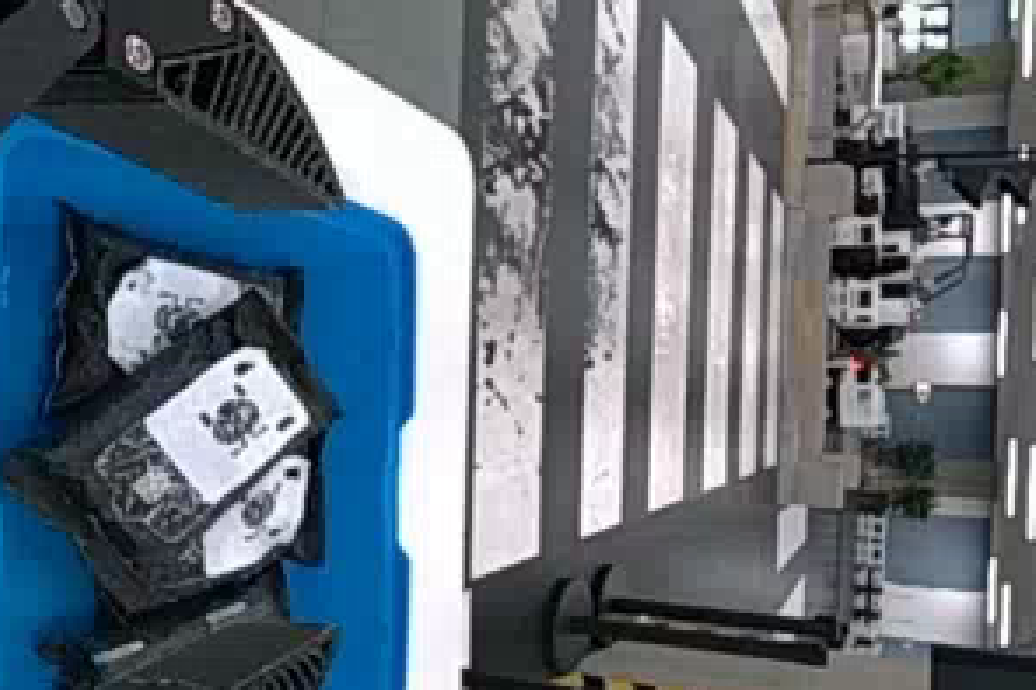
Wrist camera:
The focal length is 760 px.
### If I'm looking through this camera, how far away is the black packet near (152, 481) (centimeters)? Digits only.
33.9

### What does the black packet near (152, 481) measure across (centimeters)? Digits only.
13.3

